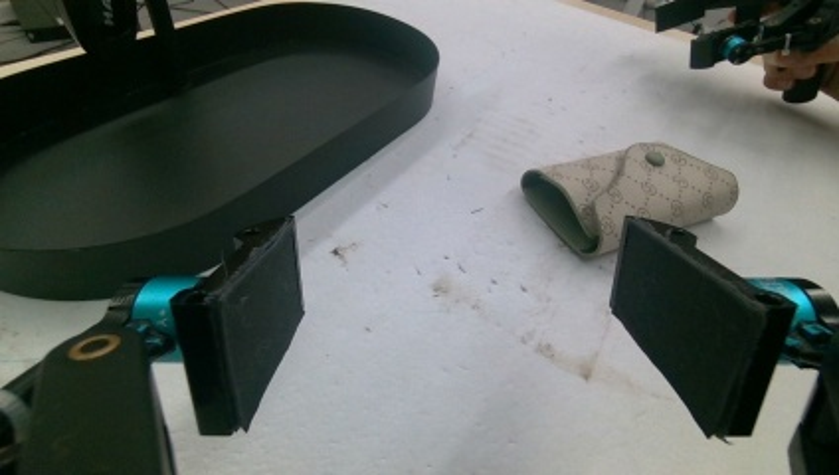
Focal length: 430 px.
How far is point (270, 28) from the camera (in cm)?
32.5
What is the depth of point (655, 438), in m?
0.158
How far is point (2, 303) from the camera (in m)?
0.164
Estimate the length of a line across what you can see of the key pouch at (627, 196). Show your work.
True size ≈ 11.1 cm
Endpoints: (543, 218), (726, 172)
Size in the image = sqrt((726 - 543)^2 + (218 - 172)^2) = 189 px
